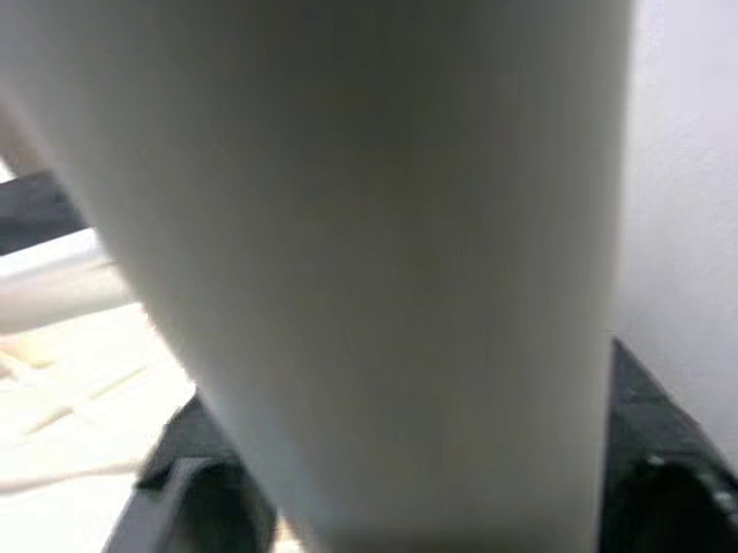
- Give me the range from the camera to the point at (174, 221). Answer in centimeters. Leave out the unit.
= 5
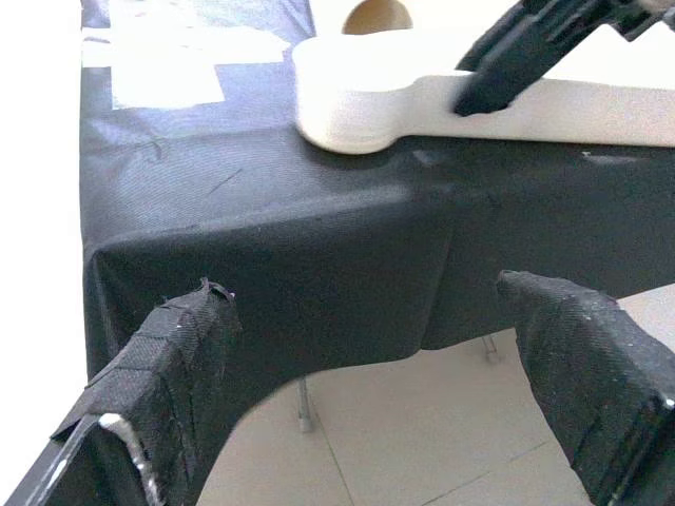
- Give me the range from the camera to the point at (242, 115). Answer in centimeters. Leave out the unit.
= 27
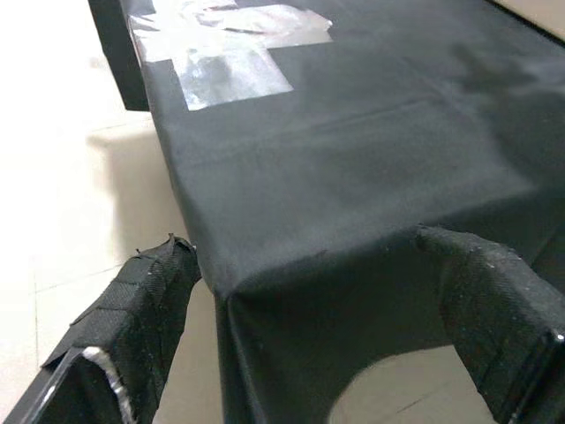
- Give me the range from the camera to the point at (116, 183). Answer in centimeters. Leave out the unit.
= 95
